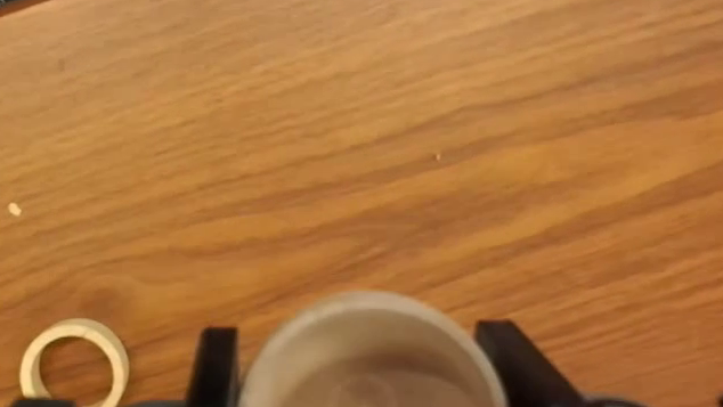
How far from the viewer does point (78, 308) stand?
1.025 feet

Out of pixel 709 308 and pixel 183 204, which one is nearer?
pixel 183 204

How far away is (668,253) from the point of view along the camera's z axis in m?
0.341

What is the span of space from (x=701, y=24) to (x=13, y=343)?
0.286 metres

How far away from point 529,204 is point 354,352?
18.0 centimetres

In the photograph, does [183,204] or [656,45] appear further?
[656,45]

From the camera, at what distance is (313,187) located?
1.061 ft

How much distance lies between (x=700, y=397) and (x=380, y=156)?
156 millimetres

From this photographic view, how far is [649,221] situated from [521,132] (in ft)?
0.195

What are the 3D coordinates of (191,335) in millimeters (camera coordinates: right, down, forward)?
(-66, 51, 319)

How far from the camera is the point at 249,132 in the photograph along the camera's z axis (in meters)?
0.320

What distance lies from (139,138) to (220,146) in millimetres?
31

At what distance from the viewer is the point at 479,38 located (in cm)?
33.0

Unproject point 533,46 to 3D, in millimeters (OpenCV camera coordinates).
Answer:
(62, -57, 332)

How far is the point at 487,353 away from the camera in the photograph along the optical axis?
0.165 metres

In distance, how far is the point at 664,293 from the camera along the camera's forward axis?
1.120 ft

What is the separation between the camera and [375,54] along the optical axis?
0.325 meters

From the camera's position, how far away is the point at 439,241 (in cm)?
33.0

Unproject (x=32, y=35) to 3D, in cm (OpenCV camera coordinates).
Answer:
(-12.4, -6.4, 30.9)

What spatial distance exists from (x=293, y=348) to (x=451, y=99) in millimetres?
188
